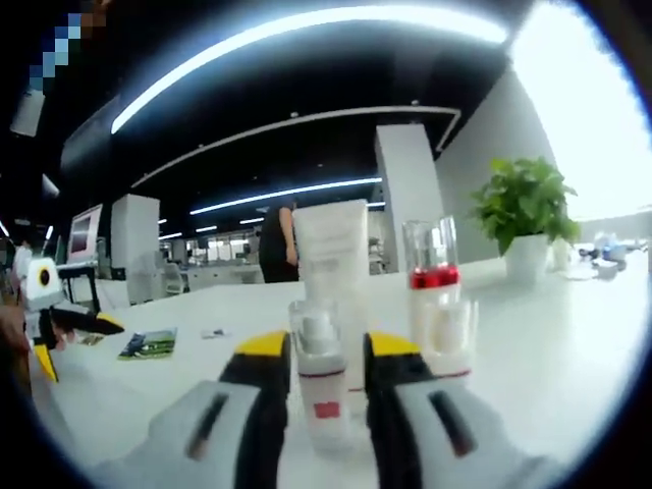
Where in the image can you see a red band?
(435, 277)

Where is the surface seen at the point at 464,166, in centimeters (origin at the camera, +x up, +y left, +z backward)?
(107.8, -200.8, -248.2)

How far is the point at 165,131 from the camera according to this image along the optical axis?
7.136ft

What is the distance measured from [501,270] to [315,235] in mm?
905

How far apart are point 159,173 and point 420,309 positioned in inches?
190.82

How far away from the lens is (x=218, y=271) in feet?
9.02

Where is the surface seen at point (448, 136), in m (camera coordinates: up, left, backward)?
(1.614, -1.898, -2.594)

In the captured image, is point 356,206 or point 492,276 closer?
point 356,206

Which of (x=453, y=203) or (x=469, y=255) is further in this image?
(x=453, y=203)

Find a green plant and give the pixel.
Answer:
(522, 204)

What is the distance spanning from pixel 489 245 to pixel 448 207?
117.5cm

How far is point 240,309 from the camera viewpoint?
2.050 feet

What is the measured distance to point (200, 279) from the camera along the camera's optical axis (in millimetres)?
2763

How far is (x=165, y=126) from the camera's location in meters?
2.07

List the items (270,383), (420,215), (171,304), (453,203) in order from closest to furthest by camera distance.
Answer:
(270,383)
(171,304)
(420,215)
(453,203)

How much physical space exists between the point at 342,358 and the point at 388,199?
9.602ft

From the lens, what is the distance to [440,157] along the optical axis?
3.12 metres

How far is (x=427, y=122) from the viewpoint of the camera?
2.54 m

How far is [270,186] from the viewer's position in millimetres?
4644
